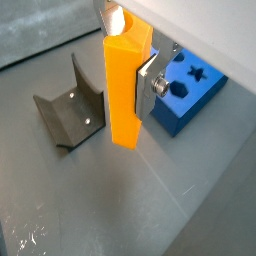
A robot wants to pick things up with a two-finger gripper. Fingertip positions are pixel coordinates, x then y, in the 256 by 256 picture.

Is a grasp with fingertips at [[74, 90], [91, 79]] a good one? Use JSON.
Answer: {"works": true}

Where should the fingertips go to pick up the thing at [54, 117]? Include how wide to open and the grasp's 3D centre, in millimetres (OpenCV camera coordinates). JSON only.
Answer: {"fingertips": [[73, 84], [86, 71]], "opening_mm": 43, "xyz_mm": [-102, -86, 354]}

